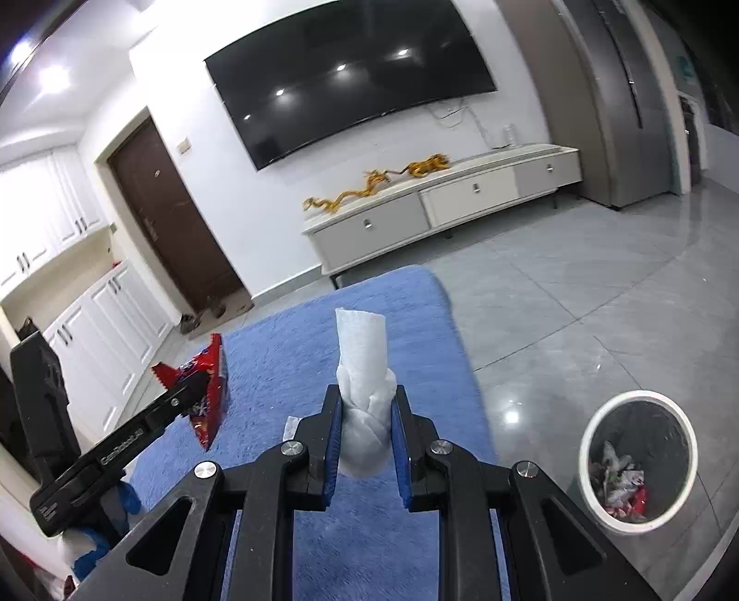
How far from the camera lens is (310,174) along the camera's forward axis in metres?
1.479

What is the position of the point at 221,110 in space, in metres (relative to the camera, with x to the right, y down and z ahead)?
(-0.845, -1.240, 1.165)

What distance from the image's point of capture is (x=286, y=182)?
1.485 metres

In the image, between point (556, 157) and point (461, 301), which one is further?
point (556, 157)

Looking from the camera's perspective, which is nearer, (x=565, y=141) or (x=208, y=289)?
(x=565, y=141)

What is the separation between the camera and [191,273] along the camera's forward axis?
2285mm

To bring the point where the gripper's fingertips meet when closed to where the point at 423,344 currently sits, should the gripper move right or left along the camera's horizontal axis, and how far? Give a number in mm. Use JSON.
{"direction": "right", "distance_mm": 69}

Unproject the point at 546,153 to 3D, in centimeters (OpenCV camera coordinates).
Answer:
(110.5, -102.8, 124.4)

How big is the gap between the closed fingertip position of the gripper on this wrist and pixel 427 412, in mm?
152

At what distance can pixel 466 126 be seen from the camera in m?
1.375

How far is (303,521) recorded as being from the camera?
0.211 m

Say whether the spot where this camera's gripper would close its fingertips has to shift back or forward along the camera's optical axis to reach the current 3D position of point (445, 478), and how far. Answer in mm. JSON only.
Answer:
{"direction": "back", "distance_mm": 55}

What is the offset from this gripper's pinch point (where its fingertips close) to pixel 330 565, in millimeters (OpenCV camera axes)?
(-29, 164, 39)

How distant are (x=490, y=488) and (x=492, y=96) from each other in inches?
81.07

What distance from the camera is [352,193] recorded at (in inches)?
57.90

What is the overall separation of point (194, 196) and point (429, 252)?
1.504 m

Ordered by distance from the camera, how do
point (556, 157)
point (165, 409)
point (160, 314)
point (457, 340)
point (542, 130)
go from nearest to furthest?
1. point (165, 409)
2. point (457, 340)
3. point (556, 157)
4. point (542, 130)
5. point (160, 314)

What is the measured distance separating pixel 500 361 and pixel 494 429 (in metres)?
0.242

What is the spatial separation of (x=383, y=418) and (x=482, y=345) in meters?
0.874

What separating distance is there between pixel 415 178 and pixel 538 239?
0.750 metres

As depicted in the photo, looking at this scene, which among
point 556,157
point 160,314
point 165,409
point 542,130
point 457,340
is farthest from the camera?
point 160,314

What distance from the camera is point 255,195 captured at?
1499mm

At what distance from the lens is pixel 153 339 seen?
1992 mm

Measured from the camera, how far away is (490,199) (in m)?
1.384

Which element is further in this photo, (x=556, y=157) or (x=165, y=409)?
(x=556, y=157)

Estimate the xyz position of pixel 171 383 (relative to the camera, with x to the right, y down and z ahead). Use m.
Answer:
(-0.144, 0.045, 0.172)

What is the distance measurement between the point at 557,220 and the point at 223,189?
201.2cm
